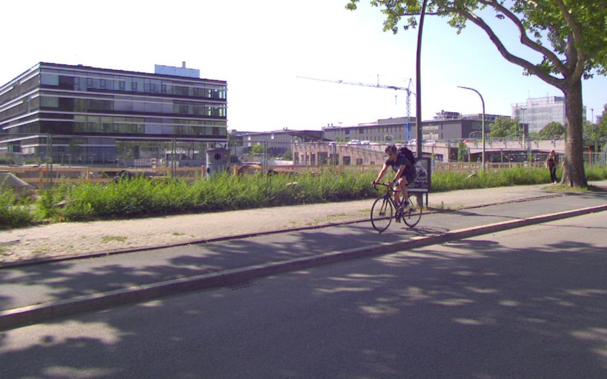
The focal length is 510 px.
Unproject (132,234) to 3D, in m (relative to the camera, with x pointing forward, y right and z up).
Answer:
(9.03, -3.04, -0.76)

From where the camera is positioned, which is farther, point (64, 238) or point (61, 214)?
point (61, 214)

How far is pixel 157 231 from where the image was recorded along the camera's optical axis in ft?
30.3

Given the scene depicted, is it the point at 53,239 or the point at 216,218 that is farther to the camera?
the point at 216,218

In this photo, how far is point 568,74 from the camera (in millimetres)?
21698

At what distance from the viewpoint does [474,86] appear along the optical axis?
25503 mm

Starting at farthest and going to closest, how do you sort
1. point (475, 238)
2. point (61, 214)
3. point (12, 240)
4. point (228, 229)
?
point (61, 214) > point (475, 238) > point (228, 229) > point (12, 240)

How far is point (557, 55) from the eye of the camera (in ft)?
69.8

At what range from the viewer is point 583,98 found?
2177 centimetres

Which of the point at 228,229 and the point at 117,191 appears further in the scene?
the point at 117,191

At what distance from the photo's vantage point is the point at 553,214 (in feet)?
44.6

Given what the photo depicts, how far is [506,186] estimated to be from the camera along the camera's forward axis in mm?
22920

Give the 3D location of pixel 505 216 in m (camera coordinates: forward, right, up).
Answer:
(12.59, 4.82, -0.61)

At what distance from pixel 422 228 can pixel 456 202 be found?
17.3 feet

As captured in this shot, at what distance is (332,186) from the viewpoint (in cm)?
1641

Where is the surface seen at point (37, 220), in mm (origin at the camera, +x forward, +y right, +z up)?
(10374, -5459, -623)

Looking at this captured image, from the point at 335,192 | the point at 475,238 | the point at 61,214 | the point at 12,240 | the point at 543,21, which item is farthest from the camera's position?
the point at 543,21

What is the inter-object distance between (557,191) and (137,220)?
51.3 ft

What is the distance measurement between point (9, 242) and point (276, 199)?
776 centimetres

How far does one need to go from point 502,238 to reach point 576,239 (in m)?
1.36

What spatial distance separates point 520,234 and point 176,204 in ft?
25.4

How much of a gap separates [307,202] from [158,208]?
15.7 feet

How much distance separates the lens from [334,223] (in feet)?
35.7
